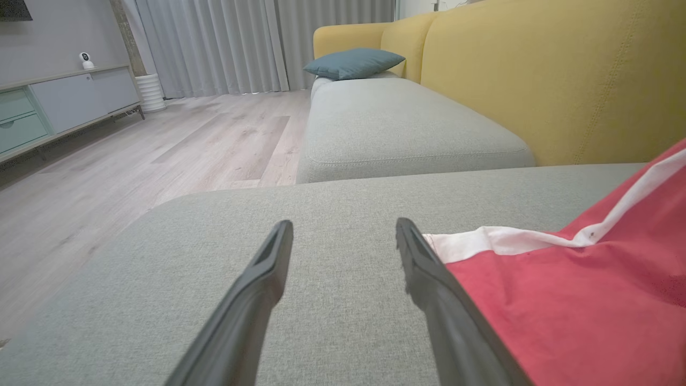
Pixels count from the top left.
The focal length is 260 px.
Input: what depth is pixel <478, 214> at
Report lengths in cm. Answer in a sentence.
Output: In this image, the depth of pixel <478, 214> is roughly 30.2 centimetres.
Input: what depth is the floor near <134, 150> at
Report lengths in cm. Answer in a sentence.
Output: In this image, the depth of the floor near <134, 150> is roughly 175.3 centimetres.
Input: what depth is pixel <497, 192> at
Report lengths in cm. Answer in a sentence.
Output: In this image, the depth of pixel <497, 192> is roughly 34.7 centimetres.
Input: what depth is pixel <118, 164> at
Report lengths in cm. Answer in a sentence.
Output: In this image, the depth of pixel <118, 164> is roughly 154.8 centimetres.
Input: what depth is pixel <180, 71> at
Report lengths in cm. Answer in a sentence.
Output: In this image, the depth of pixel <180, 71> is roughly 328.7 centimetres.
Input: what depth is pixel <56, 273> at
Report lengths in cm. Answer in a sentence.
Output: In this image, the depth of pixel <56, 273> is roughly 79.7 centimetres.
